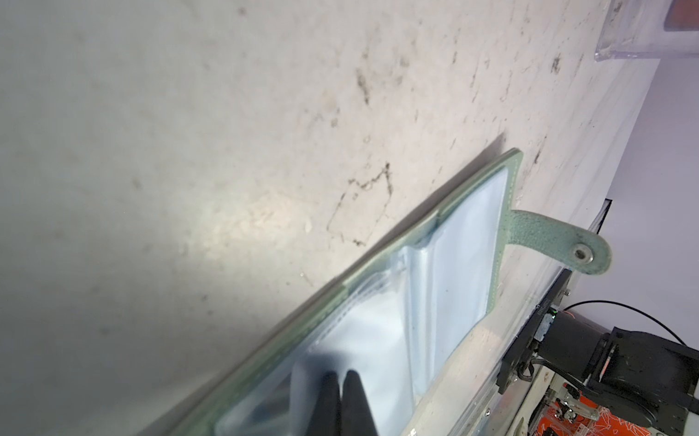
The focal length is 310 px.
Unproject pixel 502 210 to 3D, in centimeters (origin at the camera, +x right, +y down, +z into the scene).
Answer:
(7.1, -0.3, 14.5)

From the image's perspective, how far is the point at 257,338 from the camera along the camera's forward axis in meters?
0.070

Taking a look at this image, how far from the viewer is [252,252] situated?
6.1cm

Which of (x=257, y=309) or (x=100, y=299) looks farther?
(x=257, y=309)

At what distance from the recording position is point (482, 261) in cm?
15.2

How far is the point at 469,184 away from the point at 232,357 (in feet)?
0.298

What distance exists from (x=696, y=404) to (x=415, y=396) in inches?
14.83

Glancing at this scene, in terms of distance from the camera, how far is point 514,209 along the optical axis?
6.58 inches

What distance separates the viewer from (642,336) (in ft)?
1.261

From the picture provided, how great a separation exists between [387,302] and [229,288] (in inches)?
2.21

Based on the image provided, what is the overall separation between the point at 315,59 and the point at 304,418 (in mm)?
88

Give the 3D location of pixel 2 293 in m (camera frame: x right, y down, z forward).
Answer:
(-0.044, 0.009, 0.038)

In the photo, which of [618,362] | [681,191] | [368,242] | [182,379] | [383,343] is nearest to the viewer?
[182,379]

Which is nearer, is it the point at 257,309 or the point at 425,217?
the point at 257,309

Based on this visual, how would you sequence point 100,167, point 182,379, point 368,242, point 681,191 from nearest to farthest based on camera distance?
1. point 100,167
2. point 182,379
3. point 368,242
4. point 681,191

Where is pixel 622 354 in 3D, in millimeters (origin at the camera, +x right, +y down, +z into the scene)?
(325, 152, 378)

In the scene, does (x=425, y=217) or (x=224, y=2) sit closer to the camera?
(x=224, y=2)

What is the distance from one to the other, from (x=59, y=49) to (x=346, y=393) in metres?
0.085

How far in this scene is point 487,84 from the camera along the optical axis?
9.8cm

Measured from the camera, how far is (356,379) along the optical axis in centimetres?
8.8

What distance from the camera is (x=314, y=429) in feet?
0.232

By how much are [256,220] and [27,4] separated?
39mm

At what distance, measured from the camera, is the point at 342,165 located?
0.069 metres
